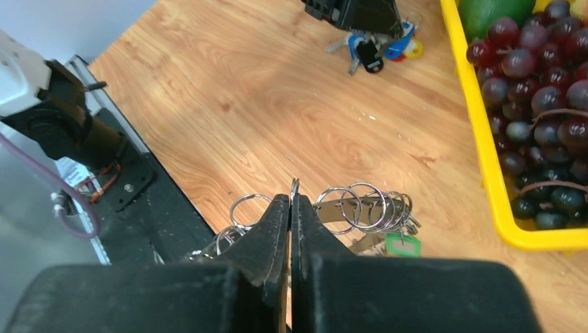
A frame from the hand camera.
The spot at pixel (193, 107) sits 0.479 metres from the camera.
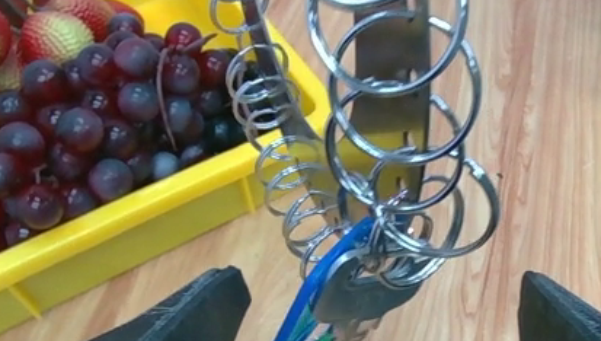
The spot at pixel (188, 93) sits 0.345 metres from the camera.
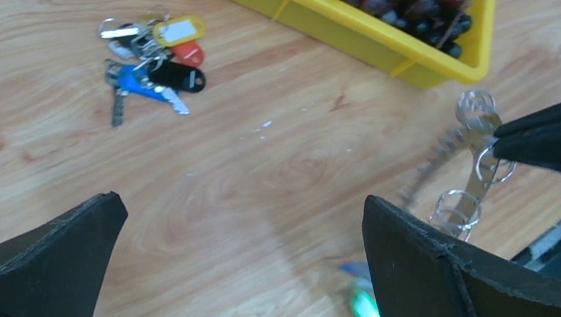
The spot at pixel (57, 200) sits 0.288 metres from the camera.
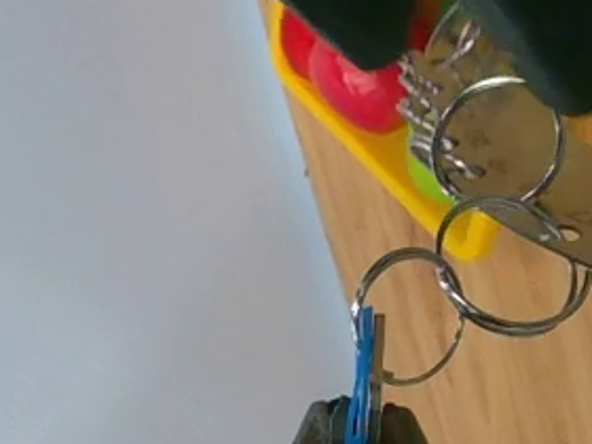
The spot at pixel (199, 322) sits 0.784 metres from the camera.
